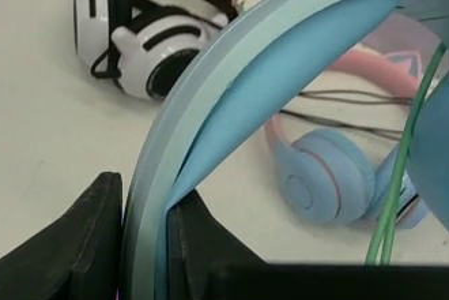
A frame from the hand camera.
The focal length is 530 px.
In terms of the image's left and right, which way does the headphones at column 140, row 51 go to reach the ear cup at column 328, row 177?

Right.

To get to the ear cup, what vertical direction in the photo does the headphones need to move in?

Down.

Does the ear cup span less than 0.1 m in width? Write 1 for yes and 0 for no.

1

